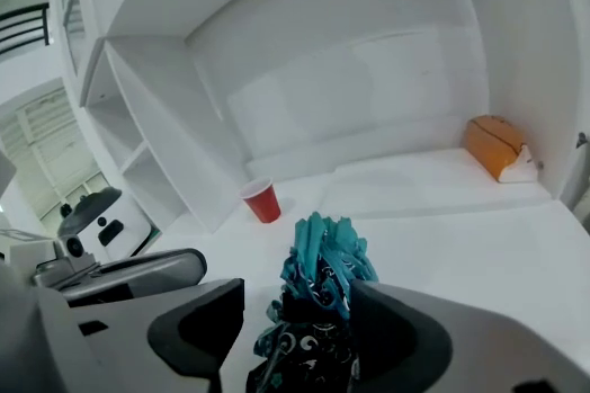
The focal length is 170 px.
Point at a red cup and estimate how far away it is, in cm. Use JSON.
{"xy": [261, 201], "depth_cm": 32.8}
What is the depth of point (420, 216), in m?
0.22
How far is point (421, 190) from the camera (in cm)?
25.2
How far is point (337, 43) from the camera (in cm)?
29.3
